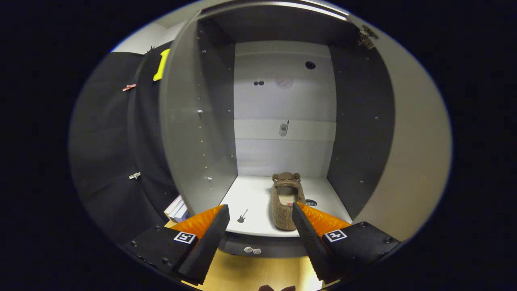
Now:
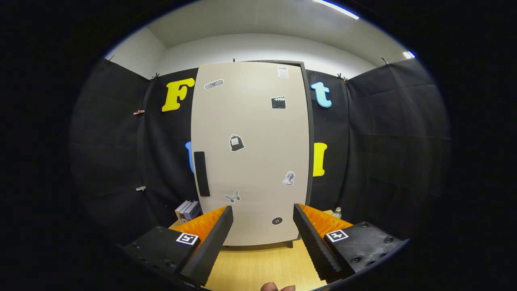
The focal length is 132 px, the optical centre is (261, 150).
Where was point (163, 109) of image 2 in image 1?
[154, 78]
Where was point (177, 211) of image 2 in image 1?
[167, 213]
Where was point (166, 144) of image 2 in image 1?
[158, 119]
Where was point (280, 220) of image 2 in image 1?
hidden
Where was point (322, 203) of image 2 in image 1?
hidden
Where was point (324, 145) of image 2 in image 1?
hidden
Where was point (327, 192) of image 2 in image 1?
hidden
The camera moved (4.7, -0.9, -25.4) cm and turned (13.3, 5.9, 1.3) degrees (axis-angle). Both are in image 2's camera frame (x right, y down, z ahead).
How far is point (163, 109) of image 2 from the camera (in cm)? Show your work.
Same point in image 1: (154, 78)
Lens distortion: too large to triangulate
Estimated depth ~ 76.4 cm
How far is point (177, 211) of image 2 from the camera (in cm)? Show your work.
Same point in image 1: (167, 213)
Lens distortion: too large to triangulate
Estimated depth ~ 48.9 cm
